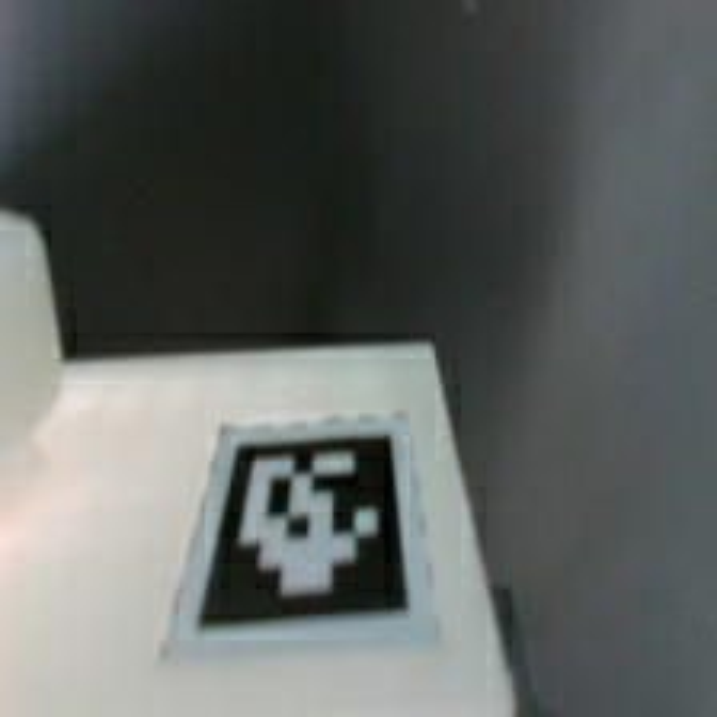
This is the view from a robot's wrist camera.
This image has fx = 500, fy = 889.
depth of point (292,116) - 91 mm
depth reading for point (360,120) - 92 mm
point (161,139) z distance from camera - 90 mm
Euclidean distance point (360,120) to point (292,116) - 12 mm
